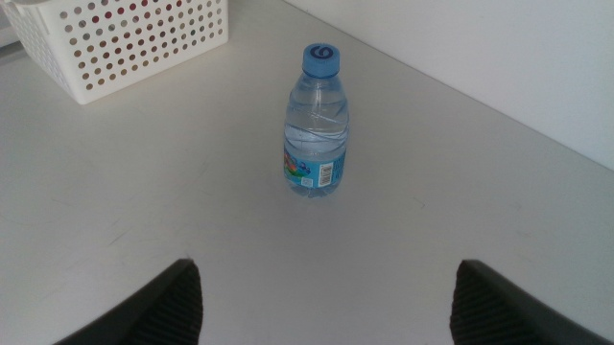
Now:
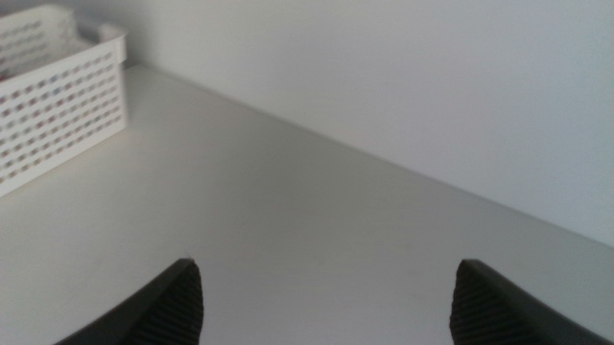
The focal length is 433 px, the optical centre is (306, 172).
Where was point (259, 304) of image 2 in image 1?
[366, 235]
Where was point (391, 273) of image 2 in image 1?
[510, 231]
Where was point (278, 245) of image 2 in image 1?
[389, 181]
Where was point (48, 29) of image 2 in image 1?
out of view
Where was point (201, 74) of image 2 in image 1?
out of view
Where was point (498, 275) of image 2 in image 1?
on the gripper
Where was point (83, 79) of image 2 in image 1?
out of view
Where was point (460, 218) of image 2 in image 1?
[597, 185]
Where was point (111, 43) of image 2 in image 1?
out of view
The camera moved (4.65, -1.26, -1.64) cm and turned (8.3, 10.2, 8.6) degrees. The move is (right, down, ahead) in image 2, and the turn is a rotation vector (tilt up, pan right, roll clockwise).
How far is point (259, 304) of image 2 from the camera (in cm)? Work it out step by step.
Same point in image 1: (366, 235)
Lens distortion: small
With the camera's turn undone = (366, 235) rotated by (-8.3, -10.2, -8.6) degrees = (303, 296)
Parallax in x = 303 - 259 = 44 px
Pixels from centre = 303 - 306 = -3 px
Depth = (focal length × move right - pixels from centre × move ahead) / parallax = (433 × 4.65 - (-3) × (-1.64)) / 44 = (2013.45 - 4.92) / 44 = 2008.53 / 44 = 45.6 cm
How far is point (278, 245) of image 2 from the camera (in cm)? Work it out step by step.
Same point in image 1: (389, 181)
Lens distortion: small
With the camera's turn undone = (389, 181) rotated by (-8.3, -10.2, -8.6) degrees = (317, 237)
Parallax in x = 317 - 278 = 39 px
Pixels from centre = 317 - 306 = 11 px
Depth = (focal length × move right - pixels from centre × move ahead) / parallax = (433 × 4.65 - 11 × (-1.64)) / 39 = (2013.45 - (-18.04)) / 39 = 2031.49 / 39 = 52.1 cm
